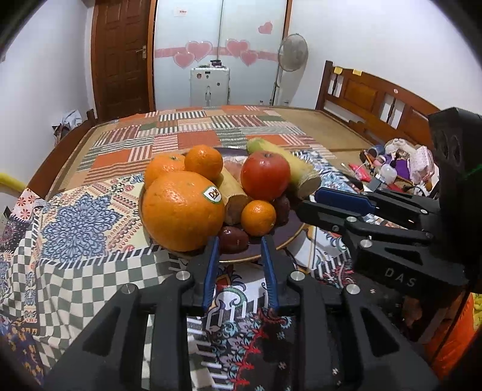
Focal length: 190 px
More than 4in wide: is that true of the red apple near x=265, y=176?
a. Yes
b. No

b. No

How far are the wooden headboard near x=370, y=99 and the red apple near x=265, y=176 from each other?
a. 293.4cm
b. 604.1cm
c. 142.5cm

c. 142.5cm

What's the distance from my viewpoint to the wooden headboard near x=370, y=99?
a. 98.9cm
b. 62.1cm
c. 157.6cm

a. 98.9cm

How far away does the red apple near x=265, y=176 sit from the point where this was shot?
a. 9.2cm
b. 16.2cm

b. 16.2cm

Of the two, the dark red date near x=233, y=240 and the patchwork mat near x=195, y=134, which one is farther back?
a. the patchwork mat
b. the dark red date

a. the patchwork mat

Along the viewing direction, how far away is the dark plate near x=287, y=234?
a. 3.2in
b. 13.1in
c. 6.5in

c. 6.5in

